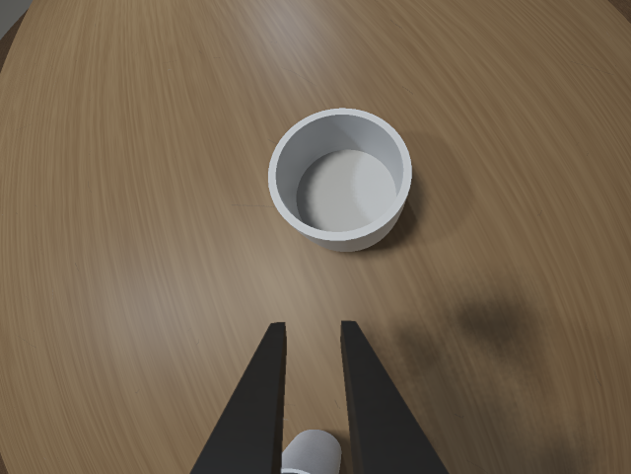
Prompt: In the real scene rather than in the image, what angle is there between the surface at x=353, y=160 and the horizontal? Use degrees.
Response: 0

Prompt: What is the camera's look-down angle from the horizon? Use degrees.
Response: 74

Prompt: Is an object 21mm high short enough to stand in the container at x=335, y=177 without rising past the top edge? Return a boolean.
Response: true

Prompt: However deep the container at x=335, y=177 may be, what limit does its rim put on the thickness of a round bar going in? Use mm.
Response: 56

